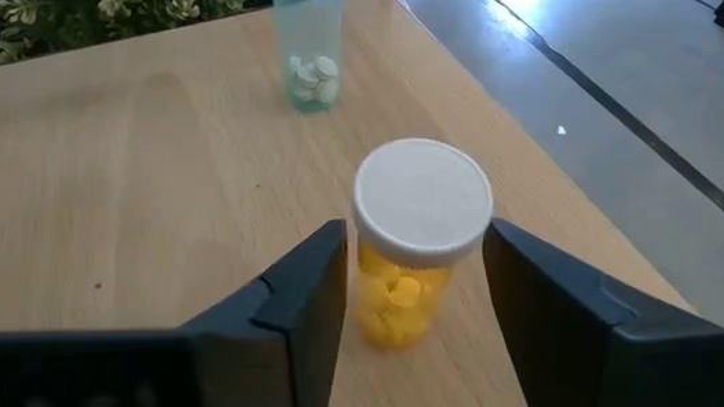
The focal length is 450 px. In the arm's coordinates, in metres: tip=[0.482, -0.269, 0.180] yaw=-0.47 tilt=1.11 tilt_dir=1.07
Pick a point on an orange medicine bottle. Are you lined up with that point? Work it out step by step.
Orange medicine bottle: at (405, 255)
Where the gripper would land if it went straight down: (423, 235)
Gap right in the image ≈ -0.008 m
Gap up in the image ≈ -0.017 m
Image right, in the arm's axes = (cos(yaw), sin(yaw)) = (cos(-0.47), sin(-0.47)) = (0.892, -0.453)
Image up, in the arm's axes = (-sin(yaw), cos(yaw)) = (0.453, 0.892)
Move = gap right * image right + gap up * image up = -0.008 * (0.892, -0.453) + (-0.017) * (0.453, 0.892) = (-0.015, -0.012) m
New position = tip + move = (0.482, -0.269) + (-0.015, -0.012) = (0.467, -0.281) m
Distance to move = sqrt((-0.015)^2 + (-0.012)^2) = 0.019 m
Lined up (within 0.02 m)? 0.019 < 0.02, so yes
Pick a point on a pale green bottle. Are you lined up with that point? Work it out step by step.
Pale green bottle: at (303, 18)
Where the gripper would land if it went straight down: (423, 235)
Gap right in the image ≈ -0.038 m
Gap up in the image ≈ 0.076 m
Image right, in the arm's axes = (cos(yaw), sin(yaw)) = (cos(-0.47), sin(-0.47)) = (0.892, -0.453)
Image up, in the arm's axes = (-sin(yaw), cos(yaw)) = (0.453, 0.892)
Move = gap right * image right + gap up * image up = -0.038 * (0.892, -0.453) + 0.076 * (0.453, 0.892) = (0.001, 0.085) m
New position = tip + move = (0.482, -0.269) + (0.001, 0.085) = (0.483, -0.184) m
Distance to move = sqrt(0.001^2 + 0.085^2) = 0.085 m
Lined up (within 0.02 m)? 0.085 >= 0.02, so no
